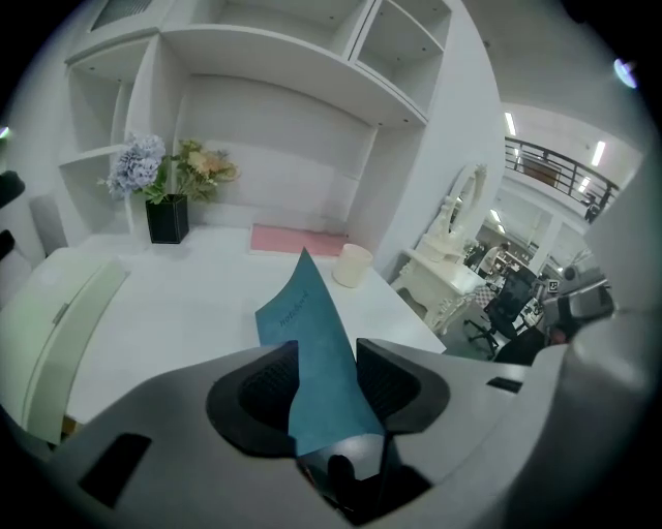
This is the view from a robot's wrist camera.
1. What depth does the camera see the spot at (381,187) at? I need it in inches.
20.2 inches.
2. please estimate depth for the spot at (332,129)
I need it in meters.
0.465 meters.
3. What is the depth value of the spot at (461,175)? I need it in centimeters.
79.3 centimeters.
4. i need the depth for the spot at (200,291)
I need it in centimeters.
24.4 centimeters.
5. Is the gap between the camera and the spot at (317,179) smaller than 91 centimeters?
Yes.
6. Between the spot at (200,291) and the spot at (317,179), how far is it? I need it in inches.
20.8 inches.
